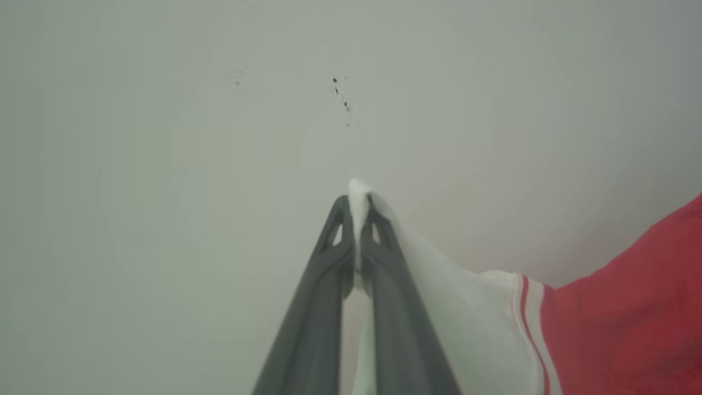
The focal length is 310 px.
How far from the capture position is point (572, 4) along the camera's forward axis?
335 mm

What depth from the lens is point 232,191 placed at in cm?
34.1

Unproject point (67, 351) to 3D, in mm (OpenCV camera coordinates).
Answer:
(-271, 148, 301)

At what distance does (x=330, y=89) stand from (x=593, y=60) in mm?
327

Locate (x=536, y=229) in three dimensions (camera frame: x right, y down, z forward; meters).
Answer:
(0.209, 0.036, 0.336)

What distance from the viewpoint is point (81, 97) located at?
14.81 inches

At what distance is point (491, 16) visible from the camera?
1.167 ft

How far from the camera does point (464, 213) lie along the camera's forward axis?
324mm

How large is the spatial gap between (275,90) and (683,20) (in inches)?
23.12

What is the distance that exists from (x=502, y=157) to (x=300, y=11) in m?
0.306

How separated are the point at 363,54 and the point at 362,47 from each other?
0.42 inches

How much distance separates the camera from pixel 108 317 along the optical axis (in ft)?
0.990

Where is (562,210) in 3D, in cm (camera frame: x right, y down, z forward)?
(25.7, 1.6, 35.7)

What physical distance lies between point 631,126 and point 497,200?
249 millimetres

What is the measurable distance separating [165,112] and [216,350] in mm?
279

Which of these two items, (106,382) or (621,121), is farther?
(621,121)

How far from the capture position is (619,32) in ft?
1.138

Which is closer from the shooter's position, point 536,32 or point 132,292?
point 132,292

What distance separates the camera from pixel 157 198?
35.2 cm

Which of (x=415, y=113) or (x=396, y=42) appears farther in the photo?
(x=396, y=42)

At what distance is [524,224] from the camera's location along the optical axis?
1.093ft
